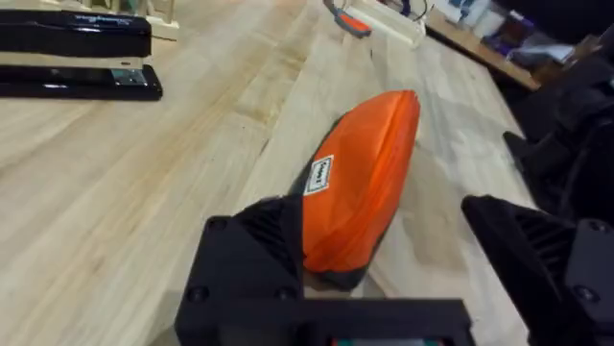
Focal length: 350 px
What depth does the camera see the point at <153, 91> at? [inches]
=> 12.2 in, roughly.
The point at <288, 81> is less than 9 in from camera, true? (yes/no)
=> no
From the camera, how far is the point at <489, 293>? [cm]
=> It's about 32.7 cm away.
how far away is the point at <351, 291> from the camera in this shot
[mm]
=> 257 mm, roughly.
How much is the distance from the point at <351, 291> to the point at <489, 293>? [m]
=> approx 0.158 m
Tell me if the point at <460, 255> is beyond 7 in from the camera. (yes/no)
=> yes
